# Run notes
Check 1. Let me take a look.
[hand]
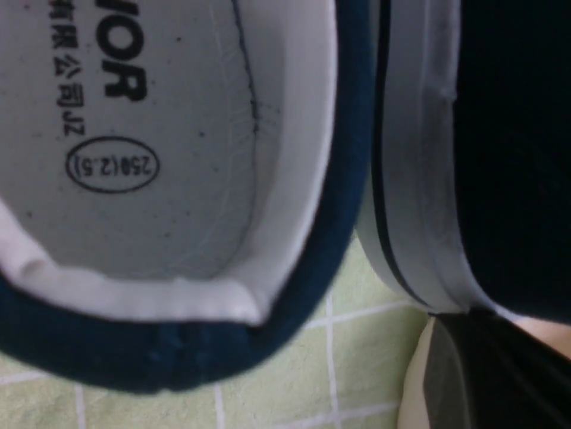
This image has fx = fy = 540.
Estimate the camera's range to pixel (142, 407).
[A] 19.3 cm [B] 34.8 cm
A
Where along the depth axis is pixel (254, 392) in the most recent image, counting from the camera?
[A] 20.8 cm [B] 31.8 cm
A
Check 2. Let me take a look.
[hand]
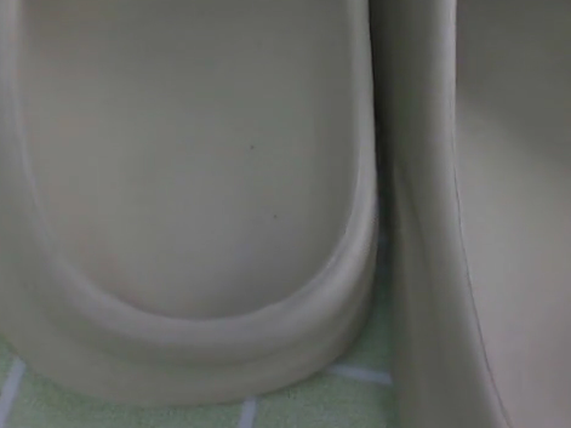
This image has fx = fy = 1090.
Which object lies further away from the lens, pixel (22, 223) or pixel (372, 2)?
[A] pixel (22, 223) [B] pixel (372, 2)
B
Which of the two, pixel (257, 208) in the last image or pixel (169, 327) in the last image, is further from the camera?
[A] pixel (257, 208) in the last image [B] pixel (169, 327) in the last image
A
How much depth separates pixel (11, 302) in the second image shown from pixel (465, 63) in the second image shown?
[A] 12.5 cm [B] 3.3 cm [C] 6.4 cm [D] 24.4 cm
C
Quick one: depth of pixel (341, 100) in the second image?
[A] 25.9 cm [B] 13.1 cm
A
